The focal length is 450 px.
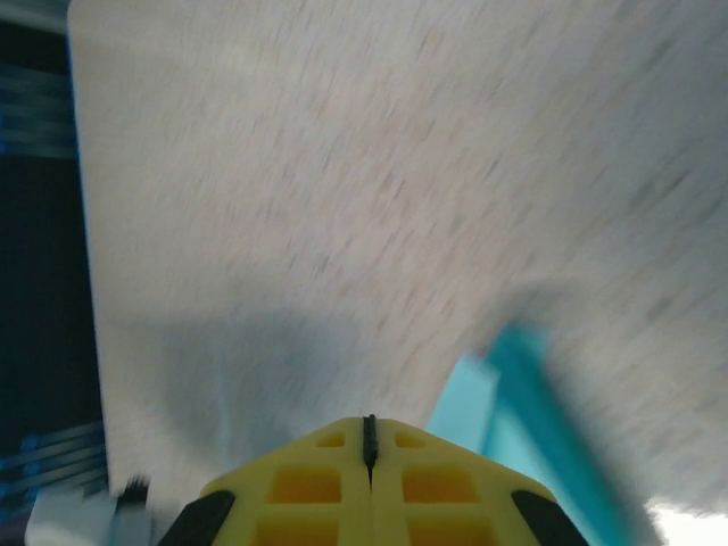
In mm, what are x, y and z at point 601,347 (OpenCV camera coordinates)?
(71, 21, 133)

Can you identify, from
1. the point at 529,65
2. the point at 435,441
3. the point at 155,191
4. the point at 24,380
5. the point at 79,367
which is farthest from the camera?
the point at 79,367

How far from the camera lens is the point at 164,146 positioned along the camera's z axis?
15.24 inches

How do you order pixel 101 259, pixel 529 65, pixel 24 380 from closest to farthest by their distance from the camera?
pixel 529 65
pixel 101 259
pixel 24 380

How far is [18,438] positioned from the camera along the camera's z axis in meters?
0.631

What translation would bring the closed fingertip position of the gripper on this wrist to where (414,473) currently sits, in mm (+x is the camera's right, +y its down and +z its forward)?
(6, -4, -24)

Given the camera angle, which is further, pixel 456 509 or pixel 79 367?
pixel 79 367

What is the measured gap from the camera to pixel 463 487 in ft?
0.229

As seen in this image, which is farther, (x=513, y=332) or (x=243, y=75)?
(x=243, y=75)

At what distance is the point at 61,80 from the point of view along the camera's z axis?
67.9 cm

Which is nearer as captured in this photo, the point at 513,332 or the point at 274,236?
the point at 513,332

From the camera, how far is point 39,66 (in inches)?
25.96

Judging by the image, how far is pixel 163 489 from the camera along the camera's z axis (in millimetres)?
469

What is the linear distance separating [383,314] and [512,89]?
0.341ft

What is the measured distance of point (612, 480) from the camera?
0.436ft

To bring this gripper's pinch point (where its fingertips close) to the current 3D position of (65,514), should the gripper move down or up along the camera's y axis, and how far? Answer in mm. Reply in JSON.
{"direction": "down", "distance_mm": 56}

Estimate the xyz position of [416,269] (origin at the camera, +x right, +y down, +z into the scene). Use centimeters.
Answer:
(2.1, -0.4, 18.4)

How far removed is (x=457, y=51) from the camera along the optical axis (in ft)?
0.529

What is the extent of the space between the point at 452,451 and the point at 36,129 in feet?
2.657

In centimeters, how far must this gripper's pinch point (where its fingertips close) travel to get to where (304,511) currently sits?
3.7

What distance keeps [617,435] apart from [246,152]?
247 mm

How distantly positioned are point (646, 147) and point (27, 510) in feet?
2.782

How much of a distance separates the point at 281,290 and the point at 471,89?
0.509 ft

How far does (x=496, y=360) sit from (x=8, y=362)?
2.399 feet

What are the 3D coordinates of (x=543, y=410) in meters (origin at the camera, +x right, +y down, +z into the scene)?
(0.057, 0.042, 0.141)

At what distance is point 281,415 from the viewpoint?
0.897ft

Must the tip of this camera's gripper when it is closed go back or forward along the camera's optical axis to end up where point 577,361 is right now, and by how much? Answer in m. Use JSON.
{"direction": "forward", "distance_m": 0.045}
